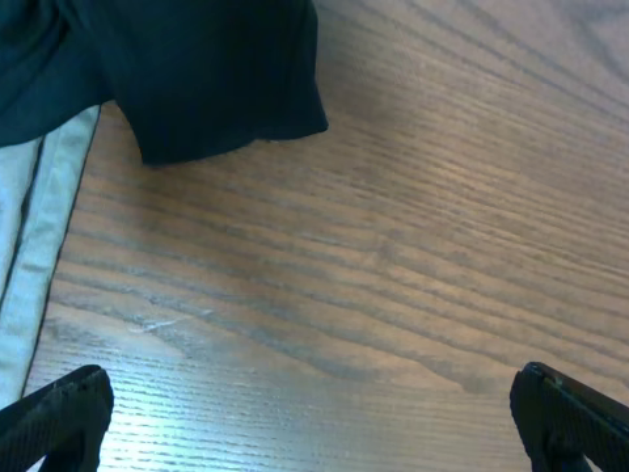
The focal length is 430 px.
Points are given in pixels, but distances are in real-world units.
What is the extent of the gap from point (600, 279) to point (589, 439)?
0.833ft

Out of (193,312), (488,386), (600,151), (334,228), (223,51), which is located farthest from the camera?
(600,151)

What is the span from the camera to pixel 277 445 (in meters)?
0.222

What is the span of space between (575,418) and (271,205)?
171 mm

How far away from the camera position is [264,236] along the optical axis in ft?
0.726

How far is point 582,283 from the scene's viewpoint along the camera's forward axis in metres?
0.276

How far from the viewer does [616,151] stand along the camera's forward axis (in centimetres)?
28.6

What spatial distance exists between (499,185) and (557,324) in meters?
0.097

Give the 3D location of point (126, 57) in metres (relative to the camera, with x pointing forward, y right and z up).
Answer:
(0.173, -0.077, 0.073)

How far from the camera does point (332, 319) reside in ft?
0.757

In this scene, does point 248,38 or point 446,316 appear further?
point 446,316

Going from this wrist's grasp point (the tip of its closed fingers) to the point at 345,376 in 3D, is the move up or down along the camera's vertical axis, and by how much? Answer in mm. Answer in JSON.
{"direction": "down", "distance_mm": 43}

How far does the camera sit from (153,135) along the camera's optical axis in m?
0.187

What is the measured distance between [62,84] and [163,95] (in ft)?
0.132

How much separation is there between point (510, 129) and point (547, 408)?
220mm

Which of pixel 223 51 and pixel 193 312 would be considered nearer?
pixel 223 51

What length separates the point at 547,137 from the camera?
0.271 m

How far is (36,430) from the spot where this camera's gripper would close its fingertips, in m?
0.052

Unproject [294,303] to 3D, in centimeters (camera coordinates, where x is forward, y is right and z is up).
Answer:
(22.5, -1.1, -3.6)

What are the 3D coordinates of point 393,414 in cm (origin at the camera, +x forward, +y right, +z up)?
(23.9, 4.5, -10.1)

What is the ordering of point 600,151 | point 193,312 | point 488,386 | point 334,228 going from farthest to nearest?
1. point 600,151
2. point 488,386
3. point 334,228
4. point 193,312

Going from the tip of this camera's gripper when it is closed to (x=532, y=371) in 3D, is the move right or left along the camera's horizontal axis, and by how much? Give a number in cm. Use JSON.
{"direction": "right", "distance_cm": 4.7}

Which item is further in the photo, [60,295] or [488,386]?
[488,386]

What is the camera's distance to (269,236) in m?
0.222

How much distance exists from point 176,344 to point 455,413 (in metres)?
0.165

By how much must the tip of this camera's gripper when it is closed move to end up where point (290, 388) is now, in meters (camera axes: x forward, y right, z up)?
(0.129, -0.012, -0.047)

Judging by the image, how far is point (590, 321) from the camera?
0.278 metres
